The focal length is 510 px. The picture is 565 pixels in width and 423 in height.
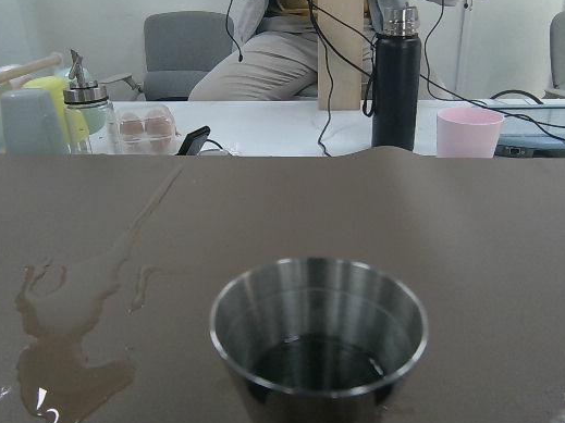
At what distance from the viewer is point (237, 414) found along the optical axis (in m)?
0.233

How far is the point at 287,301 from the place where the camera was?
131 mm

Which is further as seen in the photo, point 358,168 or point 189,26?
point 189,26

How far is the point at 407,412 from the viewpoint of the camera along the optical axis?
23.1cm

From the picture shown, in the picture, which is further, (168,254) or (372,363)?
(168,254)

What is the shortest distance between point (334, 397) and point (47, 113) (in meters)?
0.632

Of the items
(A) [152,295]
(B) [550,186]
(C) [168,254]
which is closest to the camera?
(A) [152,295]

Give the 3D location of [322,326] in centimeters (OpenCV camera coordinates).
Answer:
(1.1, 3.0, 13.2)

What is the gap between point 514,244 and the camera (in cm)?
36.3

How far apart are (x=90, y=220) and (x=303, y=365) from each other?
0.335 metres

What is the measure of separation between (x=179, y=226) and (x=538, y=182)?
323 millimetres

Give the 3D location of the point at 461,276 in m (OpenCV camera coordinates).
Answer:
(0.116, 0.042, 0.329)

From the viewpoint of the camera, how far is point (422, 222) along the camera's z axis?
399 mm

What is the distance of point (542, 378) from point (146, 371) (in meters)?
0.198

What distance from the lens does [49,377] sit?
25.9cm

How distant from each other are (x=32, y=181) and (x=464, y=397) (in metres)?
0.448

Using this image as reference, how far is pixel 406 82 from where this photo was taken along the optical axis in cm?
79.2

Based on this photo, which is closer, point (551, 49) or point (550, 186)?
point (550, 186)

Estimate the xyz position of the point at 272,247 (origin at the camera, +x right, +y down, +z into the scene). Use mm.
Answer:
(-7, 26, 370)

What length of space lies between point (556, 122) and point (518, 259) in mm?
646

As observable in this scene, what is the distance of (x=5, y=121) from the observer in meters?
0.614

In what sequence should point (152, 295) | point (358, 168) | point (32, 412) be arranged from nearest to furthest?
point (32, 412)
point (152, 295)
point (358, 168)

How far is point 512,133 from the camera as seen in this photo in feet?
2.732
